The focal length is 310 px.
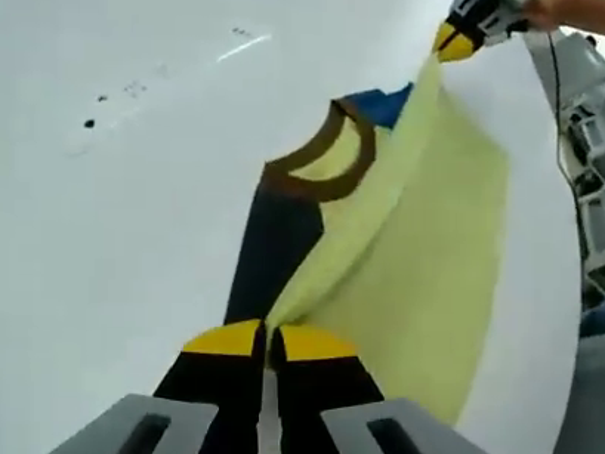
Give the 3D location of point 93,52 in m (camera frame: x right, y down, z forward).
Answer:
(-0.230, -0.187, 0.250)

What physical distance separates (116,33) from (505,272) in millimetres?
514

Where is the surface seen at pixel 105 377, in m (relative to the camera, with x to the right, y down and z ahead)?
(-0.111, 0.094, 0.143)

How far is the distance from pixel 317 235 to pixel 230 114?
13.3 cm

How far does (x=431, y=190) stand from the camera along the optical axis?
281 mm

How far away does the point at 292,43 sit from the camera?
0.346m

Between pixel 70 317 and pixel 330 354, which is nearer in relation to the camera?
pixel 330 354

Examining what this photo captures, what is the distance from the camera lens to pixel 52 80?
8.58 inches

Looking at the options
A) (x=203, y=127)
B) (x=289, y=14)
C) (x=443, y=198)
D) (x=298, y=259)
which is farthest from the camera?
(x=289, y=14)

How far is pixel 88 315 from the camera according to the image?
156 millimetres

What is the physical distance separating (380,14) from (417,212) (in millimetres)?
466

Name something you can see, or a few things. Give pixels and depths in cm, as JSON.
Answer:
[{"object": "big white table", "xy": [59, 215], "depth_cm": 17.4}, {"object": "pale yellow sheet", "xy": [429, 259], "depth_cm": 24.5}, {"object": "garment", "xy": [303, 200], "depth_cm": 23.7}]

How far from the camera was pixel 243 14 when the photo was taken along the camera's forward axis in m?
0.357

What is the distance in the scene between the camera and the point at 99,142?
0.684 ft

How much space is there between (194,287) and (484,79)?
2.056 feet

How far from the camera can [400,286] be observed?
222mm

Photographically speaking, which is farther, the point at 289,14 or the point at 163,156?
the point at 289,14

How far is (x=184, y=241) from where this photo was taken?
198mm
